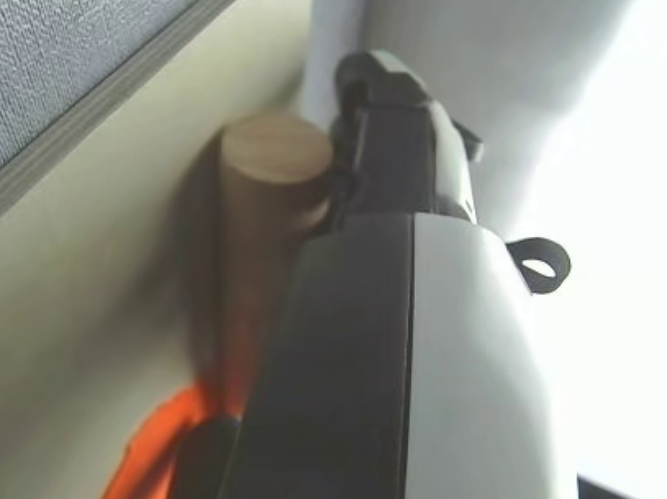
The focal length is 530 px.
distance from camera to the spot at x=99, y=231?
approx. 0.089 m

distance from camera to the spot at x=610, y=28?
approx. 0.208 m

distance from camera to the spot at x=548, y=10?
approx. 0.209 m

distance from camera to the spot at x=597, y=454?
approx. 0.480 m

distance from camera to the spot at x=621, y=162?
approx. 0.262 m

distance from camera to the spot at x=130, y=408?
approx. 0.127 m

